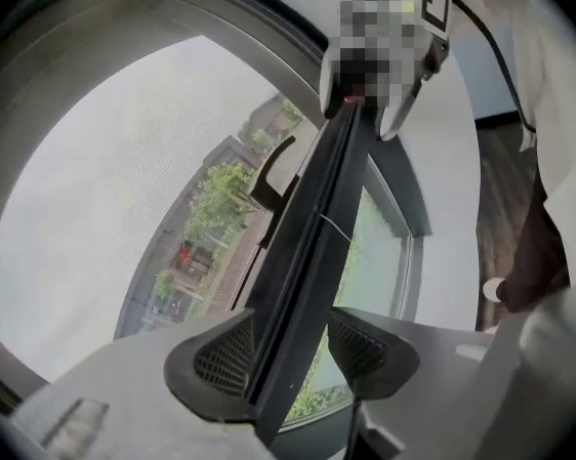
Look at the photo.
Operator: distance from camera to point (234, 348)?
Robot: 6.4 cm.
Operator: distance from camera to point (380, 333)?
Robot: 5.1 cm.
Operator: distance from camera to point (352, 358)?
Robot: 6.4 cm.
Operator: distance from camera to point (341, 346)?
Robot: 7.5 cm.
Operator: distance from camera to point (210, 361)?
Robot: 4.6 cm.
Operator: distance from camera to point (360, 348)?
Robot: 5.8 cm.
